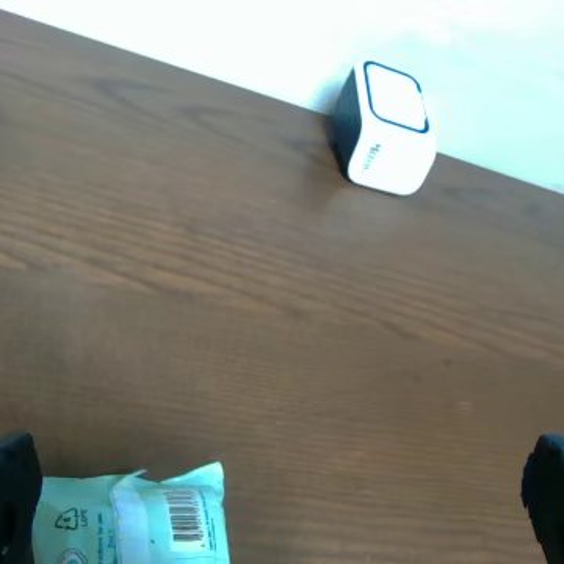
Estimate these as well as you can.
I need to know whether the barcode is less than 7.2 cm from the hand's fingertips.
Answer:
nope
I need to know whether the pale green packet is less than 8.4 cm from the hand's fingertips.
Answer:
nope
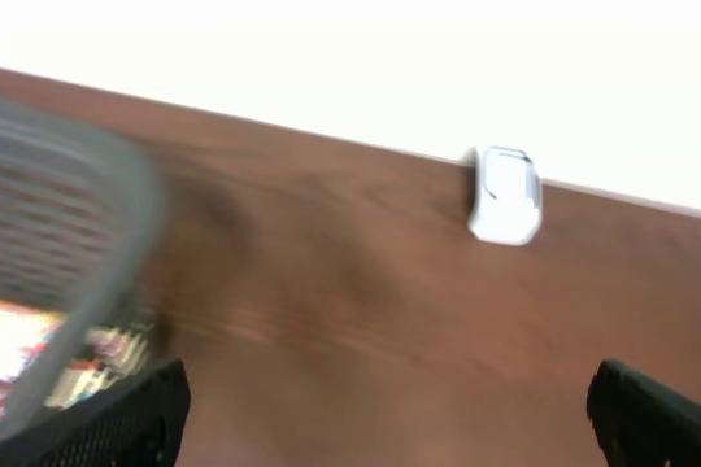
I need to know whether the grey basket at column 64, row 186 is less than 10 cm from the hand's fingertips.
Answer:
nope
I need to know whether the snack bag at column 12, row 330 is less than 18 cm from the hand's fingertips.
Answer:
nope
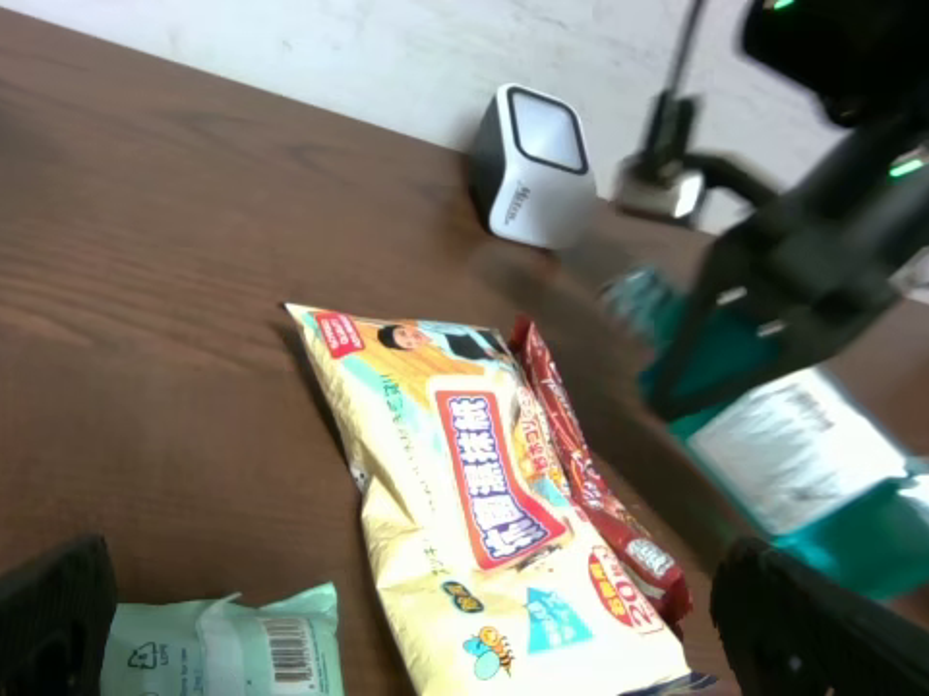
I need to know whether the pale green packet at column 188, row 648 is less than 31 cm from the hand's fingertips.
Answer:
yep
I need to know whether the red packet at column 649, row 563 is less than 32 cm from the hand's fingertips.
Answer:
yep
